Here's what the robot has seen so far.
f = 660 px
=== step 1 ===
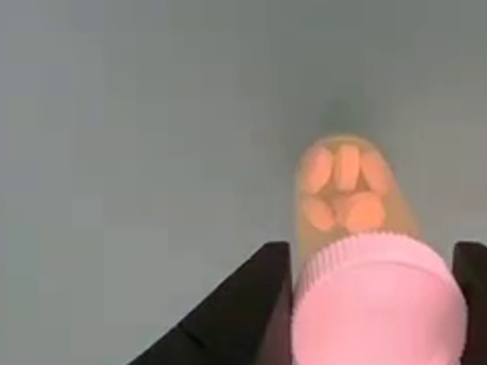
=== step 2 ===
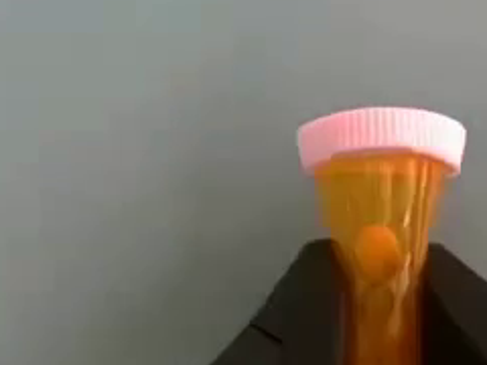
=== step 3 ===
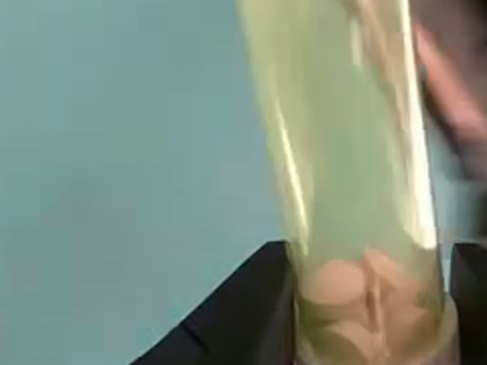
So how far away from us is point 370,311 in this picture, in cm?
9.0cm.

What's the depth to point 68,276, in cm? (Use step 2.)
11.7cm.

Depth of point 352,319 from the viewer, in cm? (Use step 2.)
8.9cm.

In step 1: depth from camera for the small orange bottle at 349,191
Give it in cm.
12.2cm.

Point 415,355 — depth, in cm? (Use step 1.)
9.0cm.

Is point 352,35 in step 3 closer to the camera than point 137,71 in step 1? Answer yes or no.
Yes.

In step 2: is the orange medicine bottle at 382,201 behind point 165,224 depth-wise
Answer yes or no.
No.

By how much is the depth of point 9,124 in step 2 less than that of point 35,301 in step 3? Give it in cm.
16.8cm.

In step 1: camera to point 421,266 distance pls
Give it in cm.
8.7cm.

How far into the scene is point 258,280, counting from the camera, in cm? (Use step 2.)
11.9cm.

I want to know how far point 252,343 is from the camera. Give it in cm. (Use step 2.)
7.2cm.

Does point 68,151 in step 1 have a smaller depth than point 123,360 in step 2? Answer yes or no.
No.

